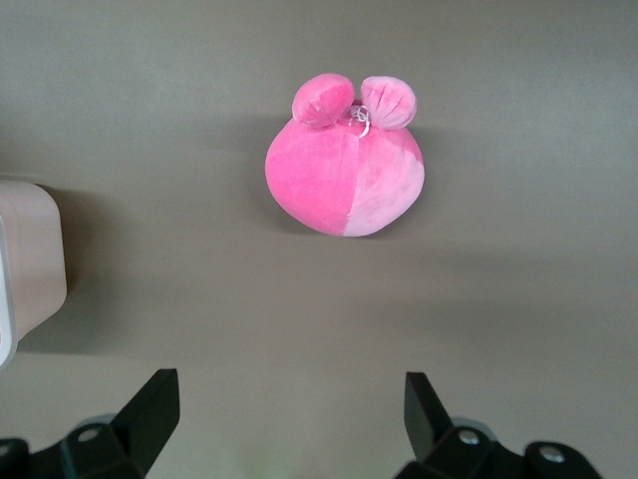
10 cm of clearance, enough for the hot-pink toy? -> No.
